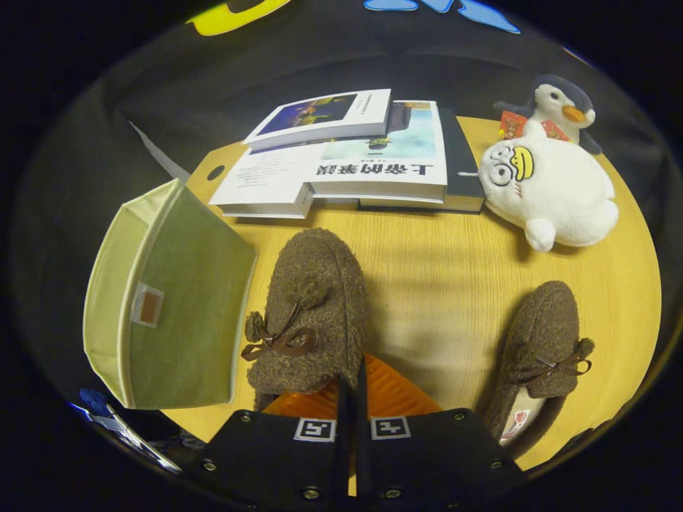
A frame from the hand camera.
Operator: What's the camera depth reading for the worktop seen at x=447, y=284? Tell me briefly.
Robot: 23.8 centimetres from the camera.
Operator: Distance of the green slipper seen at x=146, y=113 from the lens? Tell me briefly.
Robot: This image doesn't seem to have a green slipper in it.
